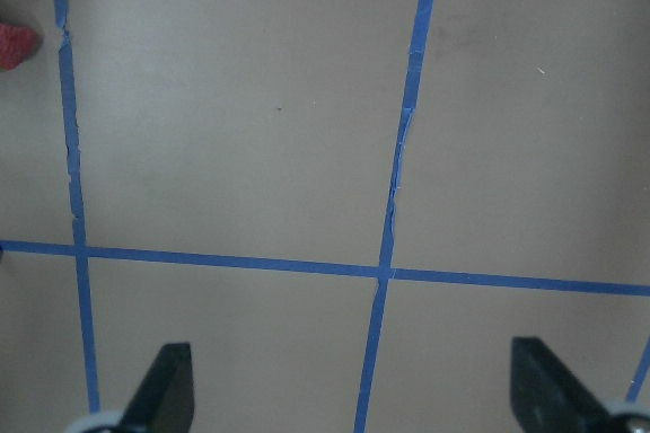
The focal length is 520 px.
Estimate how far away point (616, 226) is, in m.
0.406
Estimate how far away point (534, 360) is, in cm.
13.1
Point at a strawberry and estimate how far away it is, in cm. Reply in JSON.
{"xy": [5, 44], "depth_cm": 34.4}
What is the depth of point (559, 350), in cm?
44.7
